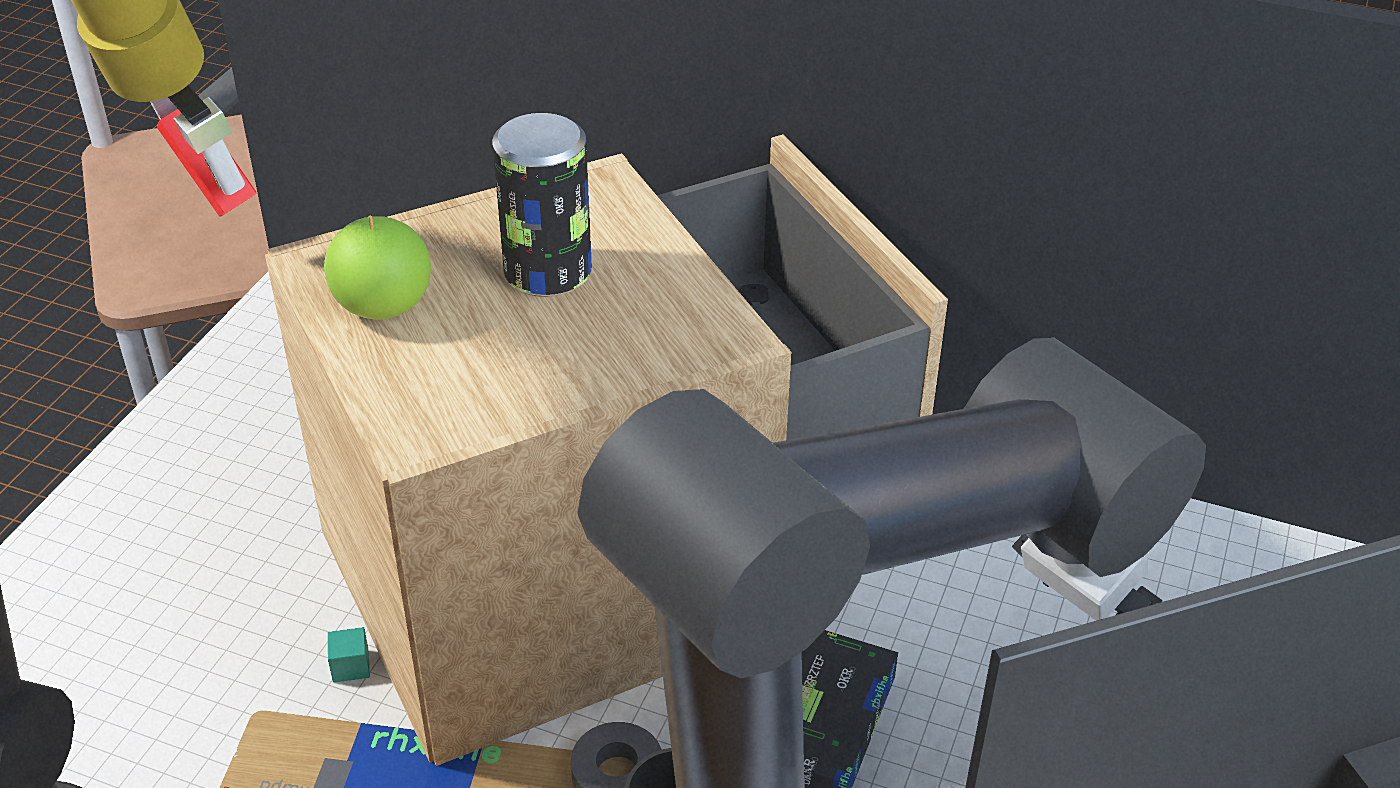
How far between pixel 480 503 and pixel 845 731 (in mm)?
348

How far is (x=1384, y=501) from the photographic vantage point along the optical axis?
142.3cm

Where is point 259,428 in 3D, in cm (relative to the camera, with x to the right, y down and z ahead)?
(-41.7, 3.3, 156.1)

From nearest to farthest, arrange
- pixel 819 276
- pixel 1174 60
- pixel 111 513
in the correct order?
pixel 1174 60 → pixel 819 276 → pixel 111 513

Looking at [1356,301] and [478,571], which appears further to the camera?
[1356,301]

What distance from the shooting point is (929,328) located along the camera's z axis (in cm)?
125.8

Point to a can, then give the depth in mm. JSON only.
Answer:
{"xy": [543, 203], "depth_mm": 1160}

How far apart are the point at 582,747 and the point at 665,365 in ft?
1.03

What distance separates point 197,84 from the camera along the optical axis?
3259 millimetres

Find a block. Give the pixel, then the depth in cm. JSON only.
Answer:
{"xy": [348, 654], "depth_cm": 131.9}

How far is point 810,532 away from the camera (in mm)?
720

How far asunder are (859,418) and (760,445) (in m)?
0.54

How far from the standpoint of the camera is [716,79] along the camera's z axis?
140.8cm

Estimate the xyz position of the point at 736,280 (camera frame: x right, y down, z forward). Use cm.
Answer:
(3.3, -10.1, 147.4)

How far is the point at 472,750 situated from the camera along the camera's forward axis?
128.3 centimetres

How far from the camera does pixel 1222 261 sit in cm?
133.6

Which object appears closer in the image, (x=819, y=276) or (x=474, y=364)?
(x=474, y=364)

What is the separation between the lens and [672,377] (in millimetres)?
1153

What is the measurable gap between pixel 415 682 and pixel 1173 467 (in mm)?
596
